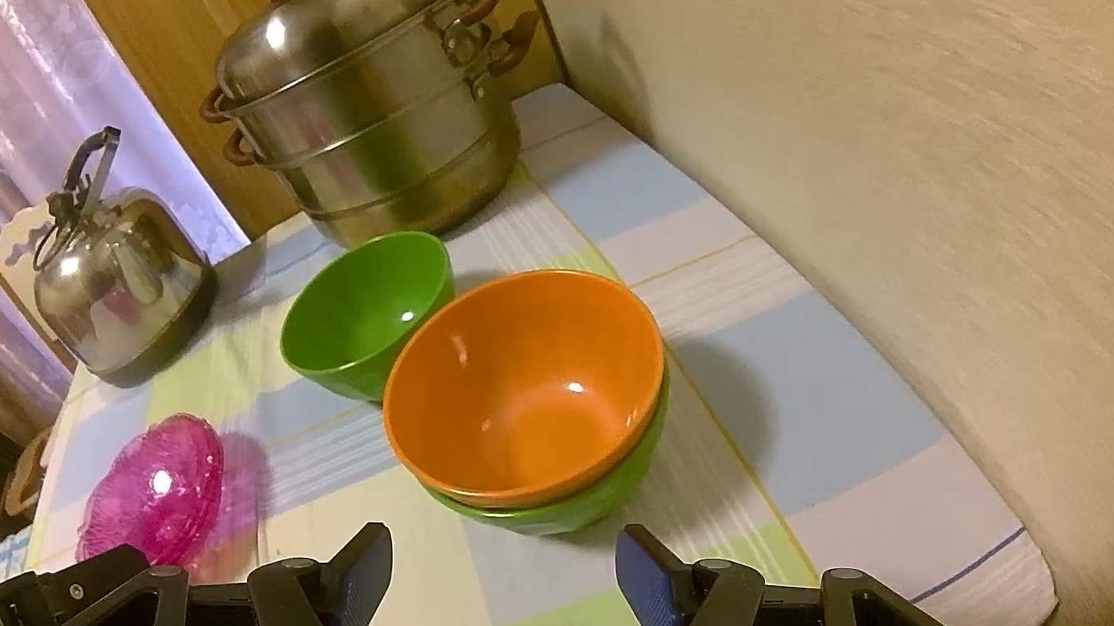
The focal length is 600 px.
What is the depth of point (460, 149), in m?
0.54
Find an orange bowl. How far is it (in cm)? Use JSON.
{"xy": [525, 388], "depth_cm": 38.7}
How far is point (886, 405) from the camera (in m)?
0.32
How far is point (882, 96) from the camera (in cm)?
23.1
